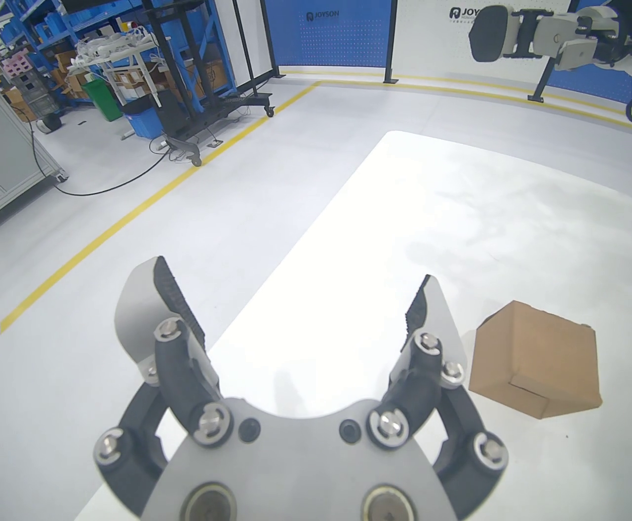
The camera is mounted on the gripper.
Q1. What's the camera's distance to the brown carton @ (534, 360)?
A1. Close to 19.7 centimetres.

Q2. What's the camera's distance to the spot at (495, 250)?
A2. Close to 36.9 centimetres.

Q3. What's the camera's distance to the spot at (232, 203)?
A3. Close to 153.9 centimetres.

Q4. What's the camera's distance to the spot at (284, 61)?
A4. Close to 301.6 centimetres.

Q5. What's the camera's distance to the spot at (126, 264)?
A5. Close to 130.7 centimetres.

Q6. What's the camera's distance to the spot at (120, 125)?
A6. Close to 289.8 centimetres.

